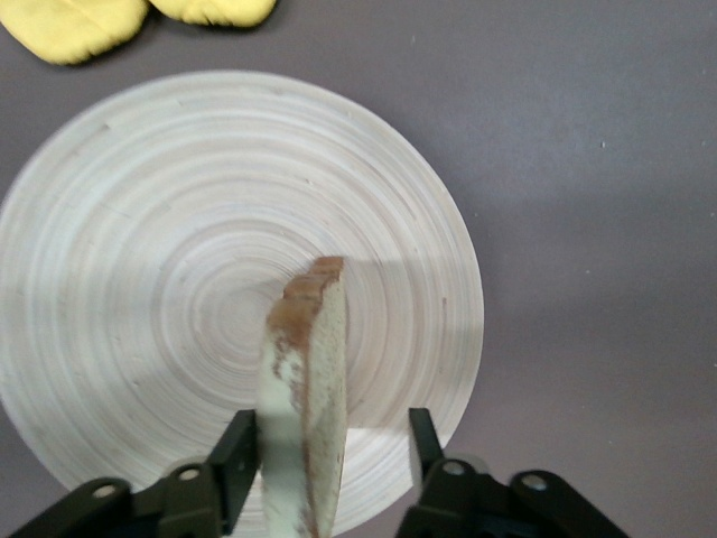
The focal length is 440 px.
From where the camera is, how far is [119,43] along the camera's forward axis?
271mm

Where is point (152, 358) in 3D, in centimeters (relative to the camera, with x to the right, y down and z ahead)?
(-13.8, 5.8, 28.5)

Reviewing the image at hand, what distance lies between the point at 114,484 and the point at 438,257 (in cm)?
20.8

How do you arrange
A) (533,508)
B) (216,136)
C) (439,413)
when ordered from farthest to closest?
(439,413)
(216,136)
(533,508)

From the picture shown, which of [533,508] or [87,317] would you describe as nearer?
[533,508]

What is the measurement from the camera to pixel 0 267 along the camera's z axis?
0.256m

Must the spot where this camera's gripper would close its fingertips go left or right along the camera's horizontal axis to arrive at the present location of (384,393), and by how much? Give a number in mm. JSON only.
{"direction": "right", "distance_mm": 27}

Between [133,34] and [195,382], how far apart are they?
0.747ft

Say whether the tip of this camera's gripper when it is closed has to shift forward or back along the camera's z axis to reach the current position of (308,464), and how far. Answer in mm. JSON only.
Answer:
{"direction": "back", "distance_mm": 21}

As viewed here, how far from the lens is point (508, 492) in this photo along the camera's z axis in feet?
0.359

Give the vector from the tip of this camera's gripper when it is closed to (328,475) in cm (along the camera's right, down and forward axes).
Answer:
(-0.2, 2.2, 0.7)

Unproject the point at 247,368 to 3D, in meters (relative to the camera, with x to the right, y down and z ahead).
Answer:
(-0.077, 0.066, 0.294)

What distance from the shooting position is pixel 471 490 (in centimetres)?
10.7

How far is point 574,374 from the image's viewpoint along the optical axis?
0.317 meters

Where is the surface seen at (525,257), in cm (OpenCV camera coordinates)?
(11.6, -1.0, 30.5)

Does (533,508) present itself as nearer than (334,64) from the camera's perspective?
Yes

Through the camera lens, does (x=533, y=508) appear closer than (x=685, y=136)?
Yes

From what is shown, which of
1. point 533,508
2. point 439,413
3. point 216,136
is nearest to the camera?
point 533,508

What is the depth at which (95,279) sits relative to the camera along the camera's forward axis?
0.890ft

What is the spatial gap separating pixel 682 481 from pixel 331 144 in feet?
1.192

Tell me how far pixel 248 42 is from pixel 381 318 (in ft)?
0.658

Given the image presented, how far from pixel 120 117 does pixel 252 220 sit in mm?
93

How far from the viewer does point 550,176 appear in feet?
0.976

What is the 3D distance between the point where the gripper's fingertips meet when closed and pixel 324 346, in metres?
0.031

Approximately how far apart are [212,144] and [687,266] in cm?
33.5

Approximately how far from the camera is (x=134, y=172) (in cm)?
25.8

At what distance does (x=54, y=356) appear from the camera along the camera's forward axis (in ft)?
0.888
